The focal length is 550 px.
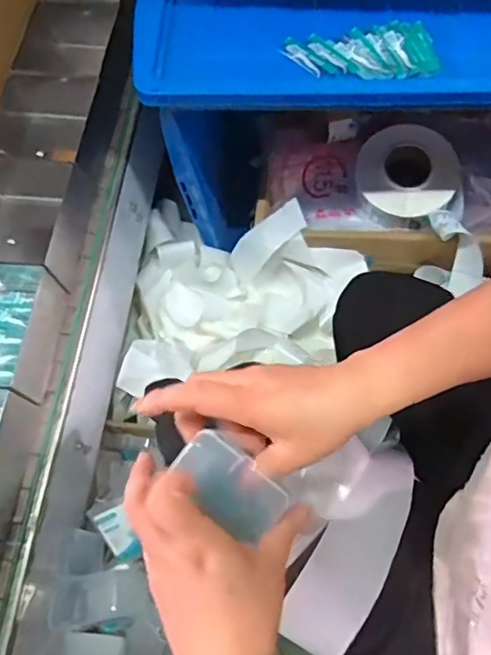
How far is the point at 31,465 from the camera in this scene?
685mm

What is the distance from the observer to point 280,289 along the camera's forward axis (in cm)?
97.3

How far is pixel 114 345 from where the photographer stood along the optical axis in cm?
86.4

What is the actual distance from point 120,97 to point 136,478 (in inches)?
26.15

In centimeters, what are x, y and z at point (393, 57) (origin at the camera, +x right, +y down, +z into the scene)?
(19.3, -35.0, 68.3)

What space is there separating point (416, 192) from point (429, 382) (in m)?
0.62

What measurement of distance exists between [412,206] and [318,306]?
0.785 ft

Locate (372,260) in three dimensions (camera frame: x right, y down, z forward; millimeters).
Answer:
(235, -123, 969)

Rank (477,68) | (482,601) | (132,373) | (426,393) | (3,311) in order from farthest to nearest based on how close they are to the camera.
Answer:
(132,373) → (3,311) → (477,68) → (426,393) → (482,601)

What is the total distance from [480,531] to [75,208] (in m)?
0.65

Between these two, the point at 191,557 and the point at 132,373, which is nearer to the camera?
the point at 191,557

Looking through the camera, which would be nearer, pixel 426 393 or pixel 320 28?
pixel 426 393

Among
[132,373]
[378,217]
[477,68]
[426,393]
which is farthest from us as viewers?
[378,217]

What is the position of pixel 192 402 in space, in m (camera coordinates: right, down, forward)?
(-0.030, 0.046, 0.345)

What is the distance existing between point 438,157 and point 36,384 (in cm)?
71.4

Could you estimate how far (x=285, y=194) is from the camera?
1.02m

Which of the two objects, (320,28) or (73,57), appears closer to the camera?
(320,28)

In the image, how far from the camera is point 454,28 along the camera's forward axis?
69.9 cm

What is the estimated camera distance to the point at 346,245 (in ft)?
3.06

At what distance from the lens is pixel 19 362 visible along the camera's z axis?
69.4 centimetres

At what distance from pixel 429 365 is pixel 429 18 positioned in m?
0.57

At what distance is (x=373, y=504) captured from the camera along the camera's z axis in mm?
480

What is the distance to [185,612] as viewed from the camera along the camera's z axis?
0.32m
